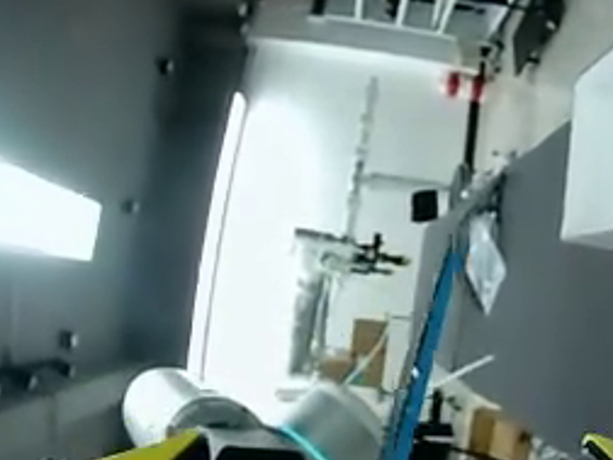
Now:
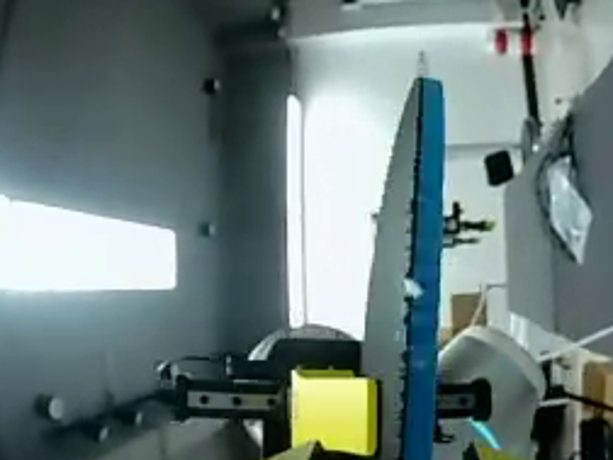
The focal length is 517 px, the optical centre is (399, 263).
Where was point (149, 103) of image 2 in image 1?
[103, 71]
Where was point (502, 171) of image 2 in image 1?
[427, 210]
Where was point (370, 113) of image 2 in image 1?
[311, 126]
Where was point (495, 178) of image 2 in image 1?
[418, 215]
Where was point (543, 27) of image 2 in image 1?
[496, 80]
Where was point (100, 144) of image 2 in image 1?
[48, 102]
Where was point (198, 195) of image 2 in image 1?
[129, 173]
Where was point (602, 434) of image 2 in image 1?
out of view
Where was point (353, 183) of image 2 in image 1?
[280, 193]
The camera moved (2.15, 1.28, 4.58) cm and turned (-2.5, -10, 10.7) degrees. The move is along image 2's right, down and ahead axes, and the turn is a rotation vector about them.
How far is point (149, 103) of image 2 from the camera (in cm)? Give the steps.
Same point in image 1: (103, 71)
Lens distortion: too large to triangulate
Depth by eye ≈ 338.9 cm
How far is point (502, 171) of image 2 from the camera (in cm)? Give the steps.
Same point in image 1: (427, 210)
Lens distortion: small
Corrected for the turn = (427, 210) rotated by (2.5, 10, -10.7) degrees = (506, 173)
Disparity in x = 506 − 502 = 4 px, too small to triangulate
Depth by eye ≈ 328.0 cm
